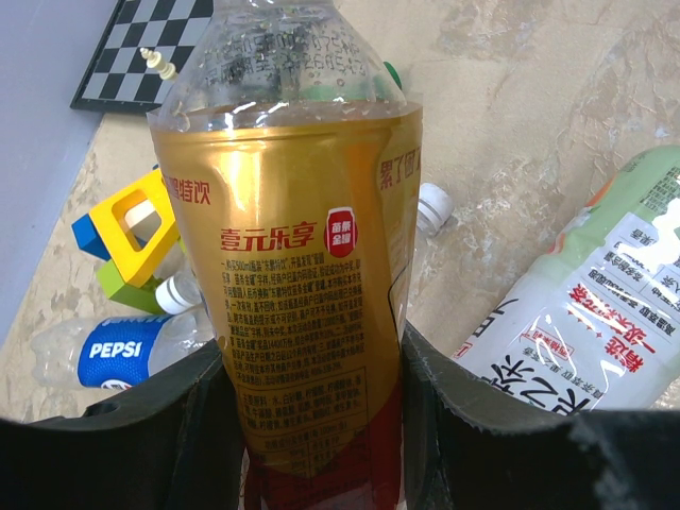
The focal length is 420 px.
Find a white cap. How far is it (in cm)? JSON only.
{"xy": [168, 298], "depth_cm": 33.6}
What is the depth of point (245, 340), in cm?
8.3
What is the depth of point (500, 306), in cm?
21.3
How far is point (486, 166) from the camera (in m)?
0.306
